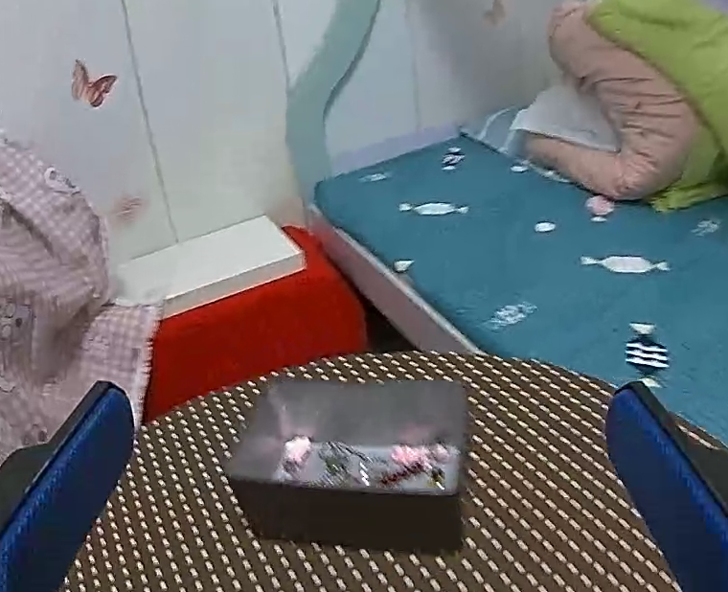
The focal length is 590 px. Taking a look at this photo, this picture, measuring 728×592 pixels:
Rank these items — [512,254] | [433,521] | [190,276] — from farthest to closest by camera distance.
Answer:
[190,276] → [512,254] → [433,521]

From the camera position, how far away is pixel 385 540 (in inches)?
13.81

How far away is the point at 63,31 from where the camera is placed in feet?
4.022

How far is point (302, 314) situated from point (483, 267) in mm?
482

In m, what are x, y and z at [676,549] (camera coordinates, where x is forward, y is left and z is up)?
(0.085, -0.053, -0.045)

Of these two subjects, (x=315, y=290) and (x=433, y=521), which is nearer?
(x=433, y=521)

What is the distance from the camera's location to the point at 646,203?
1.286 metres

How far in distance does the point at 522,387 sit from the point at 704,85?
1042 millimetres

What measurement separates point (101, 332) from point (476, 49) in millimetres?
1364

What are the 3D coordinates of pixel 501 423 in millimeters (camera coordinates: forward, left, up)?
(440, -104, -100)

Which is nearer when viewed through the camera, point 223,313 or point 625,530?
point 625,530

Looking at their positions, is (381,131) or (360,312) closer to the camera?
(360,312)

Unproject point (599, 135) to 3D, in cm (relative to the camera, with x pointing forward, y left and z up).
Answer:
(134.2, -58.3, 38.5)

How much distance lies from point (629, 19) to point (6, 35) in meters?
1.533

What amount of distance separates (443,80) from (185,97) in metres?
0.784

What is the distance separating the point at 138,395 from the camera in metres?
1.239

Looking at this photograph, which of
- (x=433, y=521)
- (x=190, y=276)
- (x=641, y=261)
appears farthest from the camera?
(x=190, y=276)

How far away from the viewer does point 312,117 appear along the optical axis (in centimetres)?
158.9

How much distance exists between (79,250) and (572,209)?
112.0 centimetres

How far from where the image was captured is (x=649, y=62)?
3.836 ft

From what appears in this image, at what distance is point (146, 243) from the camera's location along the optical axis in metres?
1.563

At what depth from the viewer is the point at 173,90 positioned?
141.7cm

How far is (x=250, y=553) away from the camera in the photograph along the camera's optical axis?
1.210 ft
